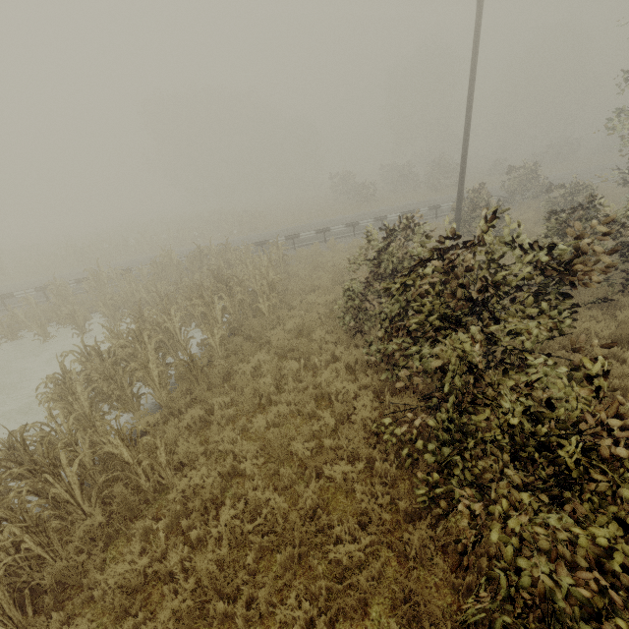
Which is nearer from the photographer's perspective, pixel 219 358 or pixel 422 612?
pixel 422 612

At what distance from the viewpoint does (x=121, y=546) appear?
4941 millimetres

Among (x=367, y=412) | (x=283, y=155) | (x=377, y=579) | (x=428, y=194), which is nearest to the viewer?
(x=377, y=579)

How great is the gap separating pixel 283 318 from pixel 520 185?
20.2 m

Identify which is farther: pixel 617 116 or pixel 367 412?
pixel 617 116

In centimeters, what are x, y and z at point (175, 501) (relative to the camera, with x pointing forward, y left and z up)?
(502, 222, -299)

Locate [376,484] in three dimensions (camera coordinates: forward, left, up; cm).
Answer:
(479, -95, -258)

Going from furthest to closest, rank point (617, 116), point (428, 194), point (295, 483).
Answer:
point (428, 194) → point (617, 116) → point (295, 483)

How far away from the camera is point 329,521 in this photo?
471 cm

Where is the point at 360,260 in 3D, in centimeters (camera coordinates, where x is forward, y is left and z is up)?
(838, -122, 143)

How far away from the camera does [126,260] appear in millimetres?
24062

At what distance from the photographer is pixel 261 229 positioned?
28281 millimetres

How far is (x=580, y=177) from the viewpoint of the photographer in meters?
27.0

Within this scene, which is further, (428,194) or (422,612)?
(428,194)

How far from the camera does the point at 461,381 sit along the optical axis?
13.2ft

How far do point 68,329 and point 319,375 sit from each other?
13453 millimetres

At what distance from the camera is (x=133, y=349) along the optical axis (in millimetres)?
8125
